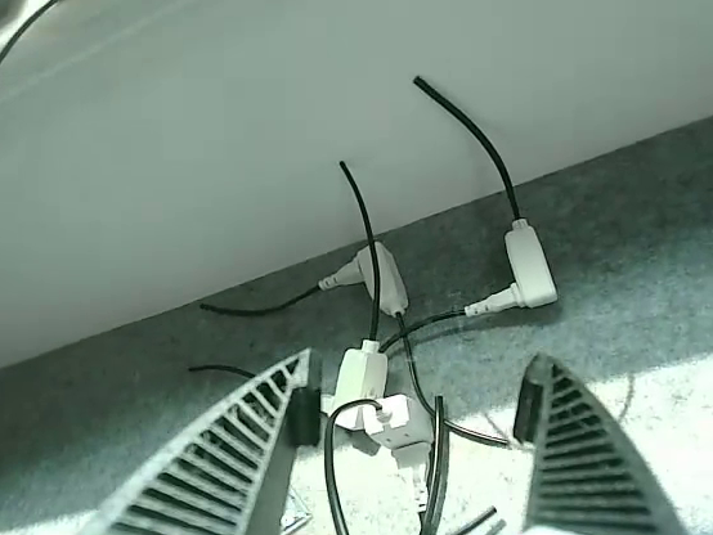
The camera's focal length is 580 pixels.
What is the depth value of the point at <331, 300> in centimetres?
About 46.5 centimeters.

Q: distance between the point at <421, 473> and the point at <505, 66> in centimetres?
About 25.6 centimeters.

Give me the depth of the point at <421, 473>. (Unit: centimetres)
About 36.0 centimeters.

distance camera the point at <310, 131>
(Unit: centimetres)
About 38.1 centimeters.

